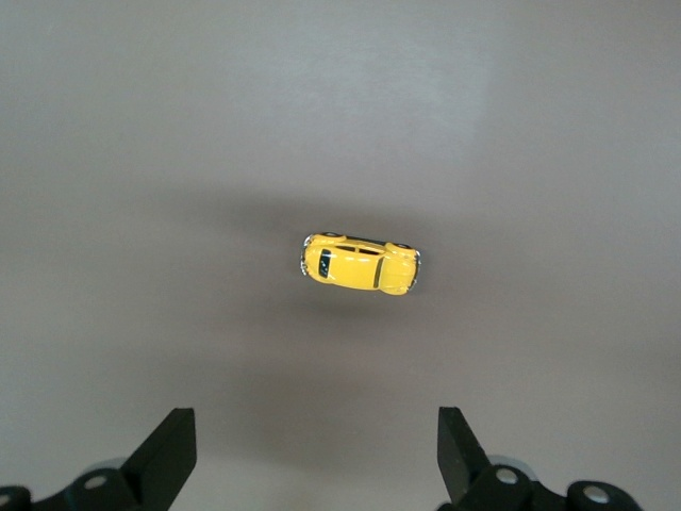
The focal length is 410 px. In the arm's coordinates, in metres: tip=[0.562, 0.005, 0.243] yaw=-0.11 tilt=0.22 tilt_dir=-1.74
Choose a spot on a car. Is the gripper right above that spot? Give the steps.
Car: pixel (359, 264)
Going straight down, the gripper lands at: (335, 257)
Gap right in the picture ~ 0.022 m
Gap up in the picture ~ -0.006 m
Picture right, in the arm's axes = (cos(yaw), sin(yaw)) = (cos(-0.11), sin(-0.11)) = (0.994, -0.110)
Picture up, in the arm's axes = (-sin(yaw), cos(yaw)) = (0.110, 0.994)
Move = gap right * picture right + gap up * picture up = 0.022 * (0.994, -0.110) + (-0.006) * (0.110, 0.994) = (0.021, -0.008) m
New position = tip + move = (0.562, 0.005) + (0.021, -0.008) = (0.583, -0.003) m
Length of the move = sqrt(0.021**2 + (-0.008)**2) = 0.022 m
Lined up (within 0.02 m)? 0.022 >= 0.02, so no
